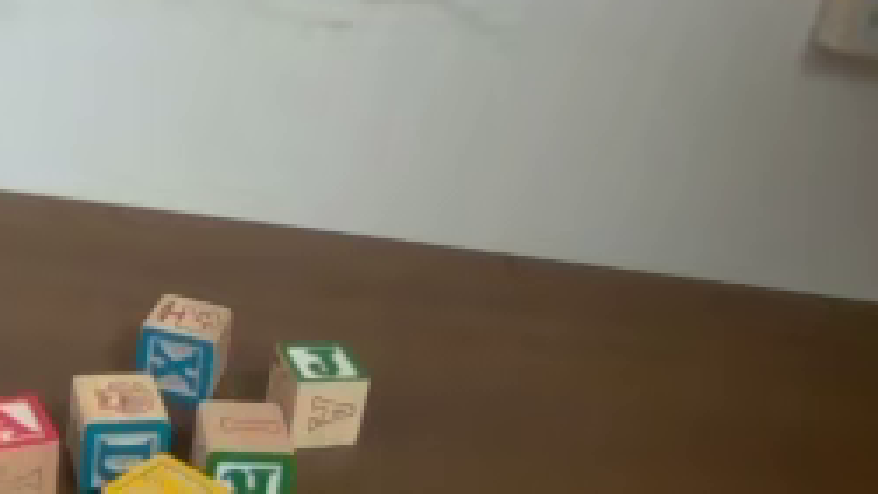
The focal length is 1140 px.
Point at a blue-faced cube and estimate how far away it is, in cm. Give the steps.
Pixel: (113, 425)
Opposite edges: (67, 436), (168, 427)
Apparent span = sqrt((168 - 67)^2 + (436 - 427)^2) = 101 px
Actual span ≈ 3.4 cm
Depth = focal length * actual span / apparent span = 1140 * 3.4 / 101 = 38.4 cm
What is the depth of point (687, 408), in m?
0.527
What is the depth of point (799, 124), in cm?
64.1
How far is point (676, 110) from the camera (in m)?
0.631
